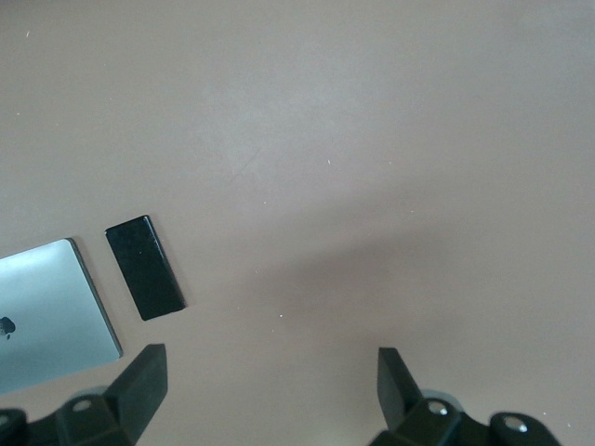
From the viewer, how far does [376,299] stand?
22.35 inches

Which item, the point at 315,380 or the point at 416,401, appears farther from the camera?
the point at 315,380

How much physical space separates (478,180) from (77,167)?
60.4cm

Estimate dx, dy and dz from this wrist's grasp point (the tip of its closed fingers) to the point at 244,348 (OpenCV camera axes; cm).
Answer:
(-7.9, 14.4, 42.2)

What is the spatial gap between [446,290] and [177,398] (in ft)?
1.57

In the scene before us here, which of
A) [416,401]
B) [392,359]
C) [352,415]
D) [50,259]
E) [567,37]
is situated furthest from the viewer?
[352,415]

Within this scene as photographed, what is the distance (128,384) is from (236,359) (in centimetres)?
50.1

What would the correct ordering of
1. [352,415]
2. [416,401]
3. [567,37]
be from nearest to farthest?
[416,401], [567,37], [352,415]

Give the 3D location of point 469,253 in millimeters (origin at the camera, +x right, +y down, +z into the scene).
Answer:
(262, 44, 553)

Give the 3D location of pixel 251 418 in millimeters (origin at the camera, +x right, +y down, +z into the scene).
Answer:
(-82, 330, 608)

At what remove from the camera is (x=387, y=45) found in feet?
1.66

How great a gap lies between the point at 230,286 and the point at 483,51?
509 millimetres

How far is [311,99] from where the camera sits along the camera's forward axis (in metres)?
0.52

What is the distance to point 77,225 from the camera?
55.6cm

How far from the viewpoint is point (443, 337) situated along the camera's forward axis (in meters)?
0.58

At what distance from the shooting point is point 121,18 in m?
0.51

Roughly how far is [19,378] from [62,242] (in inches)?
9.85

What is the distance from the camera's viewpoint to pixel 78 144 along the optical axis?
53.6cm

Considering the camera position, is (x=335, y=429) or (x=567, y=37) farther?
(x=335, y=429)

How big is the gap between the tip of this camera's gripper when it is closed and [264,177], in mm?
399

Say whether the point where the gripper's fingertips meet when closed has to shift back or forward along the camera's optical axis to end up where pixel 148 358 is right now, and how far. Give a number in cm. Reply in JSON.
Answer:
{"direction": "back", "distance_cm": 2.1}

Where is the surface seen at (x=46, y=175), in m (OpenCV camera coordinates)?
(-0.386, -0.075, 0.544)

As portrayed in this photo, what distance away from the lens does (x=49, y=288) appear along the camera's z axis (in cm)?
56.5

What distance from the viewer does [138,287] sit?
0.57 m

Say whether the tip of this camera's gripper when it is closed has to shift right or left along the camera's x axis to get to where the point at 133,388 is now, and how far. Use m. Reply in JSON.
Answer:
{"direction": "left", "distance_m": 0.045}

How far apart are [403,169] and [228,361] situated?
0.41 m

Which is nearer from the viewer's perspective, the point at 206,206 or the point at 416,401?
the point at 416,401
